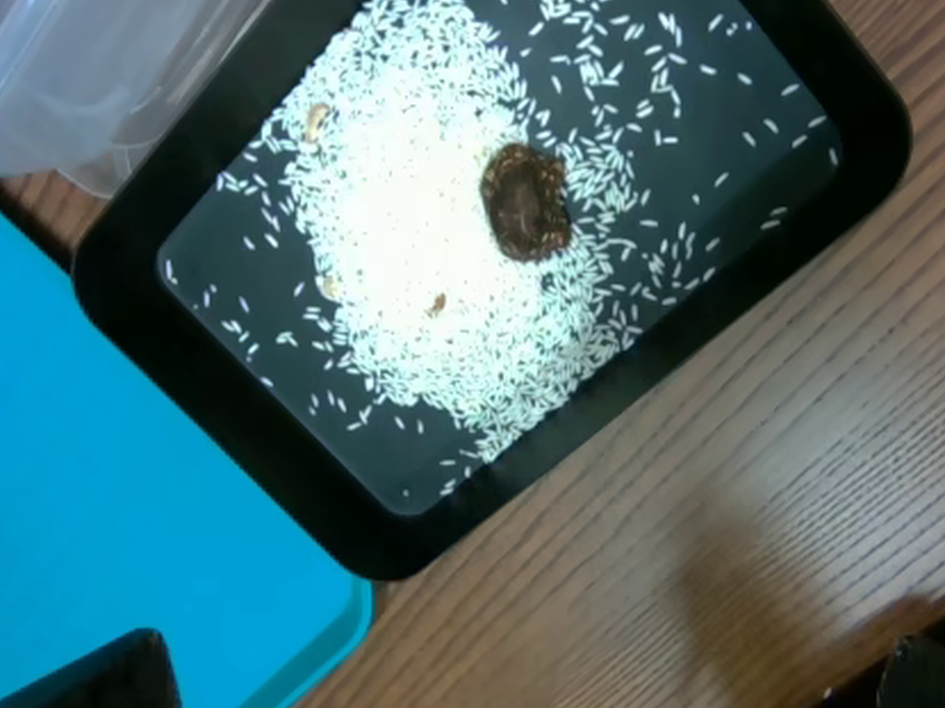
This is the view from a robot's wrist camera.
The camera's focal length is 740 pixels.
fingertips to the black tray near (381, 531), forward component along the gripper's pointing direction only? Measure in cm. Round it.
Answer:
21 cm
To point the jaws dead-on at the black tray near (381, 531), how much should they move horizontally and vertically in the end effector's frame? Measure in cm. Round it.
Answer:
7 cm to the left, then 13 cm down
